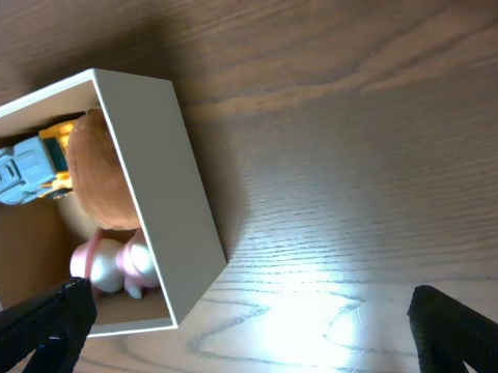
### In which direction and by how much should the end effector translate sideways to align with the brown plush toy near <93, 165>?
For the brown plush toy near <93, 165>: 117 mm left.

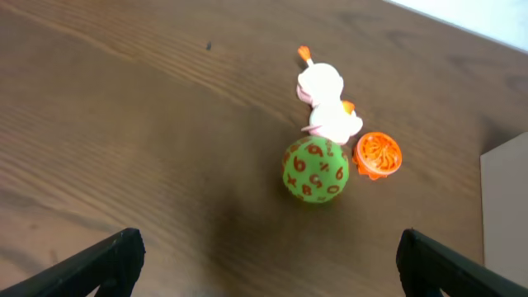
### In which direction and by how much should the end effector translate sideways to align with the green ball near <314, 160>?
For the green ball near <314, 160>: 43 mm right.

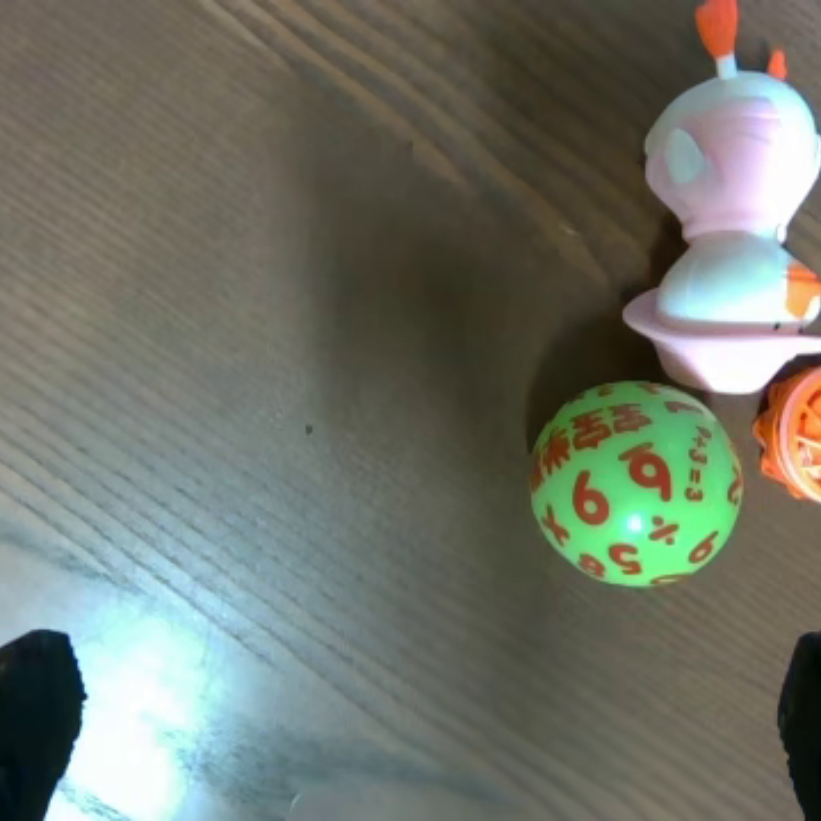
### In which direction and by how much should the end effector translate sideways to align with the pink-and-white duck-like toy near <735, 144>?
For the pink-and-white duck-like toy near <735, 144>: 101 mm right.

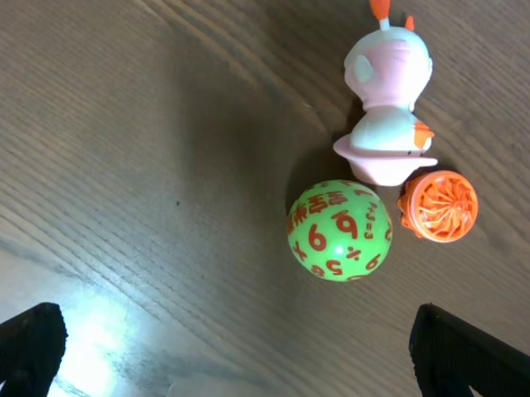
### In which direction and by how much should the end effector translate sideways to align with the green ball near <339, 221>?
For the green ball near <339, 221>: 63 mm right.

